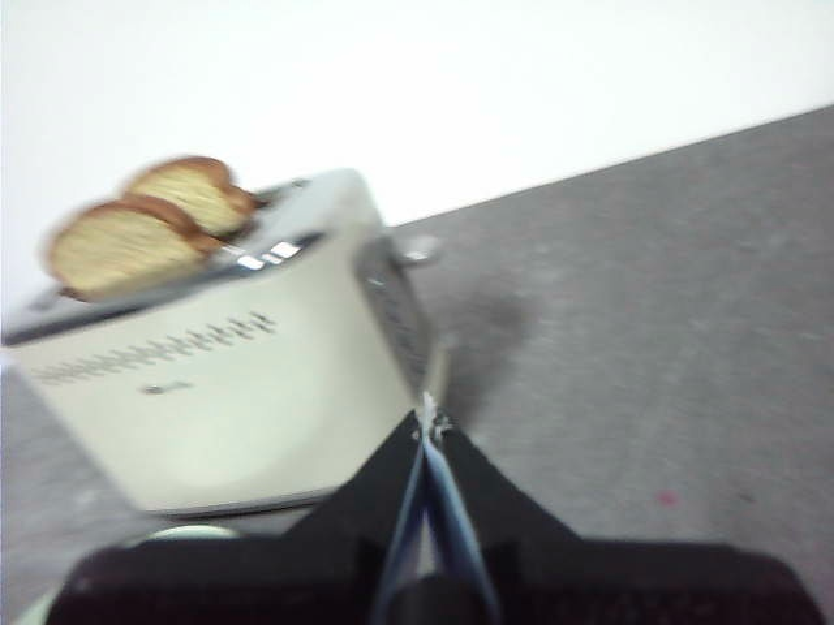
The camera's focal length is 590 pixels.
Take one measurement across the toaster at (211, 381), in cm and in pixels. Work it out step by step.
Physical size ≈ 24.6 cm
Edges: (80, 444), (411, 288)
Size in pixels = √((411 - 80)² + (444 - 288)²) = 366 px
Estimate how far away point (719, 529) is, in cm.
28.8
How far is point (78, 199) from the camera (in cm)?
87.9
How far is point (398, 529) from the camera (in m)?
0.08
